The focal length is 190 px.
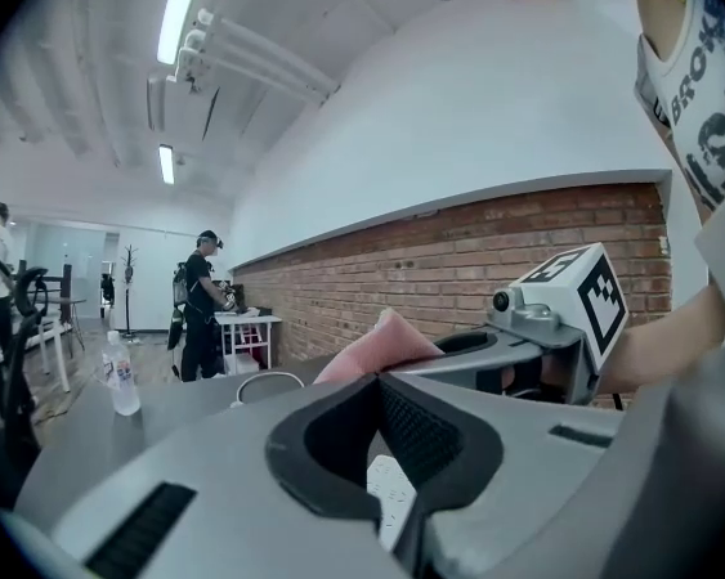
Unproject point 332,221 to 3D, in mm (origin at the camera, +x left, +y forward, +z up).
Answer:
(186, 1155, 418)

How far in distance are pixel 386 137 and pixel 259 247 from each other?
1.988 meters

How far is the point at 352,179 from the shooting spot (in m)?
1.039

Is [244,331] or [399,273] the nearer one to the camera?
[399,273]

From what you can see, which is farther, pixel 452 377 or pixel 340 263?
pixel 340 263

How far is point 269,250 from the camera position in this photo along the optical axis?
6.398 ft

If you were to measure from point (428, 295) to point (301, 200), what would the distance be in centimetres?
126.1

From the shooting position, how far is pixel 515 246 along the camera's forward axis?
594 millimetres

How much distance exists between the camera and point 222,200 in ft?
12.405

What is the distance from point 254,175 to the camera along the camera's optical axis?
285.1 centimetres

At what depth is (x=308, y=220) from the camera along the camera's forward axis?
1.377m

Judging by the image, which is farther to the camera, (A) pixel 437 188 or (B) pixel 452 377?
(A) pixel 437 188

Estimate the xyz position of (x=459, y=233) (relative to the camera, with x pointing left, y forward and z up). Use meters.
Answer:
(-0.410, 0.751, 0.236)

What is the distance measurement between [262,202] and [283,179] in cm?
70.5

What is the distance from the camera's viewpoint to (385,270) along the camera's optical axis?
40.73 inches

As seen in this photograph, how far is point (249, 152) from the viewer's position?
2.524 m

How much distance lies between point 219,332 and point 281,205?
1.816m

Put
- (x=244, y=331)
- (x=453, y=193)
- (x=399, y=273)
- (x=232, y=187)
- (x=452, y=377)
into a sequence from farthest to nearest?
(x=232, y=187) → (x=244, y=331) → (x=399, y=273) → (x=453, y=193) → (x=452, y=377)

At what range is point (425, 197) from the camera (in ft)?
2.359

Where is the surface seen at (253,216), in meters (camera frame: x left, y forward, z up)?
(1.622, 2.554, 1.052)

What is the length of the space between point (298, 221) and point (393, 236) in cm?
90.0

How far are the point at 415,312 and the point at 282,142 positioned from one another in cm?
261.3

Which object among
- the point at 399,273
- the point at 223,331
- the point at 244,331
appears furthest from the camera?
the point at 223,331
